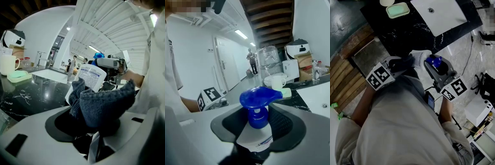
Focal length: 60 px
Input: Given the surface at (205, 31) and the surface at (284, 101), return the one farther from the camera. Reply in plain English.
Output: The surface at (205, 31) is the farther one.
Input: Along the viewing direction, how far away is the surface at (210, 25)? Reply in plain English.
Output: Its depth is about 1585 millimetres.
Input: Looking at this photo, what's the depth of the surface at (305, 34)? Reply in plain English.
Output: 843 millimetres from the camera.
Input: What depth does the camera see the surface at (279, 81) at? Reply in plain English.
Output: Roughly 428 millimetres.
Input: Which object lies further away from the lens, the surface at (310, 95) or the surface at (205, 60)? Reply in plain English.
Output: It's the surface at (205, 60).
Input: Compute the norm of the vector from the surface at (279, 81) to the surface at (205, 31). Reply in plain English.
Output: 2438 millimetres
